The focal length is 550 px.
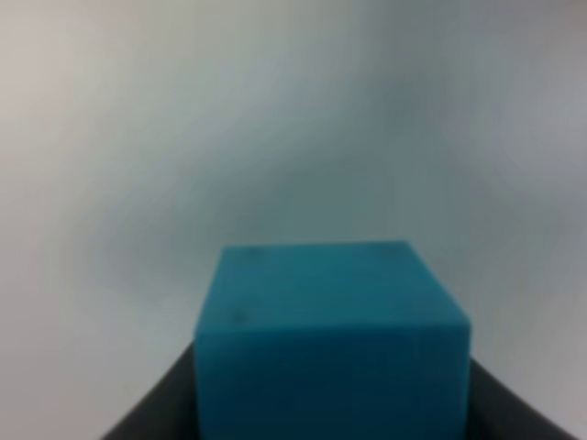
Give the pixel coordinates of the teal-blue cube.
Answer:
(330, 340)

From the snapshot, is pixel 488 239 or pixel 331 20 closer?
pixel 331 20

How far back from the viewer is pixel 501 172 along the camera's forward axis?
0.18 meters

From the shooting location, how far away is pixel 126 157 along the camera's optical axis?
159 millimetres

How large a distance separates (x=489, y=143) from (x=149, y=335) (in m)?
0.12

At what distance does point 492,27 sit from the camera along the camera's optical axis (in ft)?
0.54

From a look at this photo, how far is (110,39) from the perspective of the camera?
0.15 metres

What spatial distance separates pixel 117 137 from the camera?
6.18 inches

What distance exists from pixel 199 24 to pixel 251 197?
51 mm

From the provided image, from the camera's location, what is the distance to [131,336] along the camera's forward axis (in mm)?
178

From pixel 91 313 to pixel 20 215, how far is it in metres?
0.04

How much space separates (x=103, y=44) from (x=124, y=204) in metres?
0.04

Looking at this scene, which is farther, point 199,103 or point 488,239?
point 488,239

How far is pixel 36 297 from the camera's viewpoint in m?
0.17

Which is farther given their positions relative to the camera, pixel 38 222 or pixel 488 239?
pixel 488 239

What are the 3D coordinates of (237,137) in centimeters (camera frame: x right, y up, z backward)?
(-1.6, 2.5, -16.3)

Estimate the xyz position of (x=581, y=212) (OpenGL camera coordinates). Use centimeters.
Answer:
(10.0, 0.4, -19.3)

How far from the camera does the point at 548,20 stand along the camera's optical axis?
0.17 meters
